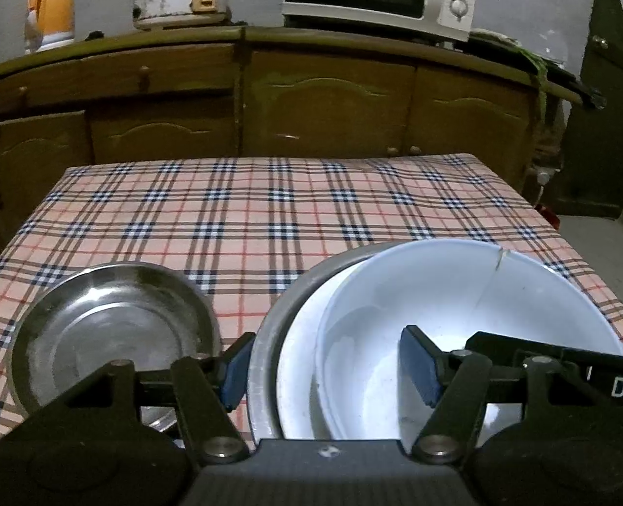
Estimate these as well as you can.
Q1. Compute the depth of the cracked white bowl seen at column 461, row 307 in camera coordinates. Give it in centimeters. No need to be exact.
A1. 16 cm or so.

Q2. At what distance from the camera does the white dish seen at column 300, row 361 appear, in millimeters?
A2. Somewhere near 116 mm.

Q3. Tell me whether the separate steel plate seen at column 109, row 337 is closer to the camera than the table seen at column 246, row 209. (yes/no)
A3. yes

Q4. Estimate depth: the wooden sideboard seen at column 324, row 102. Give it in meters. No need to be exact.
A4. 0.74 m from the camera.

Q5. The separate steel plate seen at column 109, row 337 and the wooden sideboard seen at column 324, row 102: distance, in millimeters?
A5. About 629 mm.

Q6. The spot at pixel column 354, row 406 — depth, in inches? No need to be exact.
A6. Around 5 in.

